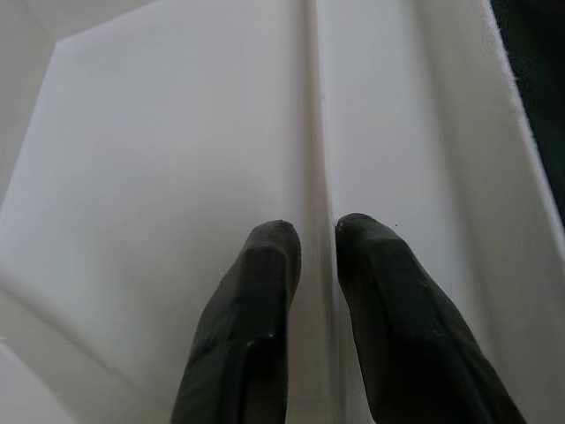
**camera distance: the spot at pixel (x=242, y=87) less than the spot at pixel (x=432, y=206)?
A. No
B. Yes**
A. No

**Is the spot at pixel (x=274, y=40) further back in the scene than the spot at pixel (x=253, y=154)?
A. No
B. Yes**
B. Yes

**Camera distance of the spot at pixel (x=429, y=71)?
A. 13.6 cm
B. 19.6 cm**
A. 13.6 cm

**Camera-to-spot at pixel (x=267, y=192) range?
A. 13.5 cm
B. 29.0 cm**
A. 13.5 cm

**Need depth of the spot at pixel (x=461, y=193) from the camera.
A. 24.1 cm
B. 11.1 cm
C. 52.5 cm
D. 114.3 cm**
B. 11.1 cm

**If you measured straight from the spot at pixel (x=242, y=87) to the spot at pixel (x=267, y=192) with a ruler, what would you get?
A. 4.5 cm
B. 6.3 cm
C. 8.9 cm**
B. 6.3 cm

